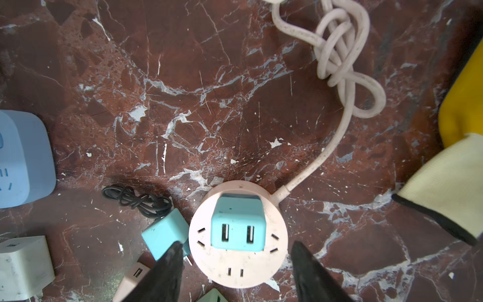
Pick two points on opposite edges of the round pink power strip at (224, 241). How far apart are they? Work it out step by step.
Actual size ≈ 9.9 cm
Edges: (193, 257), (280, 214)
Apparent size = √((280 - 193)² + (257 - 214)²) = 97 px
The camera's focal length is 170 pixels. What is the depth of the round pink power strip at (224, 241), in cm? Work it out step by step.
Distance from the camera = focal length · actual size / apparent size = 170 · 9.9 / 97 = 17.4 cm
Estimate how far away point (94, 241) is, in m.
0.21
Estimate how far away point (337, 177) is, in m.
0.19
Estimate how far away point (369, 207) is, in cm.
18.9
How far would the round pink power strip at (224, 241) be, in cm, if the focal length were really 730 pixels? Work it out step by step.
Distance from the camera = focal length · actual size / apparent size = 730 · 9.9 / 97 = 74.5 cm
